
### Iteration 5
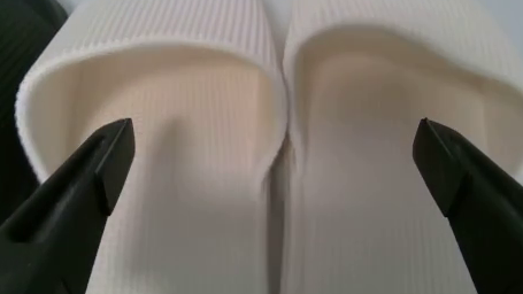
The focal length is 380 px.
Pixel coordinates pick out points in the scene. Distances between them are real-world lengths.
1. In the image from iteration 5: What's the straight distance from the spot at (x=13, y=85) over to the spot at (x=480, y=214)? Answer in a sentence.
That's roughly 6.8 in.
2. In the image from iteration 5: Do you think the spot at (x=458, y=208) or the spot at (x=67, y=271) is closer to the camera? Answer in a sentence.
The spot at (x=67, y=271) is nearer the lens.

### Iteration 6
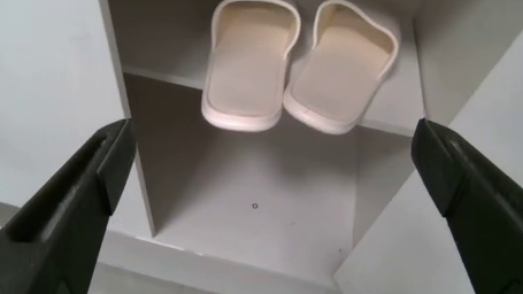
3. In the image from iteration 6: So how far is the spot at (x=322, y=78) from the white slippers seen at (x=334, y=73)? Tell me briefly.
Somewhere around 0.7 in.
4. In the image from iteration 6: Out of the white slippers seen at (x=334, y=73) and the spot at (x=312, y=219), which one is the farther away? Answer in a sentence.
The spot at (x=312, y=219) is the more distant one.
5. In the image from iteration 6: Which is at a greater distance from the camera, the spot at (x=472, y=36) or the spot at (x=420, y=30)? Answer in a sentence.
The spot at (x=420, y=30) lies farther out.
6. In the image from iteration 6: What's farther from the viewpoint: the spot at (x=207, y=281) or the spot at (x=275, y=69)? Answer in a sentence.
It would be the spot at (x=207, y=281).
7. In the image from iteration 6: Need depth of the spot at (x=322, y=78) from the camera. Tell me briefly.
Approximately 14.6 in.
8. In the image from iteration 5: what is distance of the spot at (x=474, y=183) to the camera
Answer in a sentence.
The depth is 3.7 in.
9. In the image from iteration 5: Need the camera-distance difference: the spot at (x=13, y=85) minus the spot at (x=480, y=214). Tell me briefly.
By about 2.3 in.
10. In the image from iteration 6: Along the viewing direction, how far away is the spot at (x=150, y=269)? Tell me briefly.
About 24.2 in.
